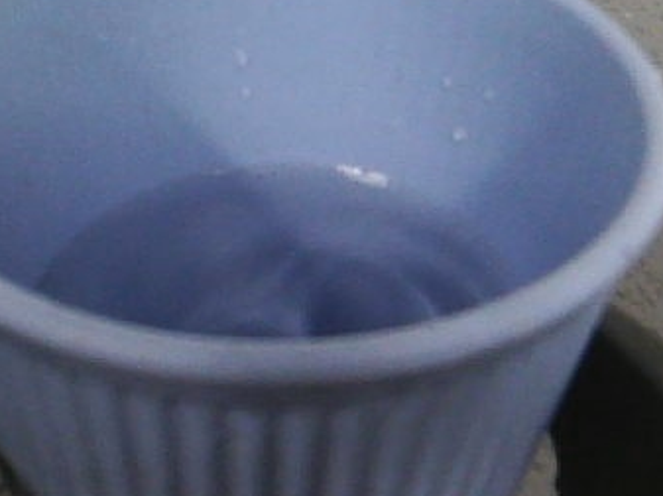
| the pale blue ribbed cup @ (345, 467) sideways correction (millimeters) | right 4 |
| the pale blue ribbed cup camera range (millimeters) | 68 |
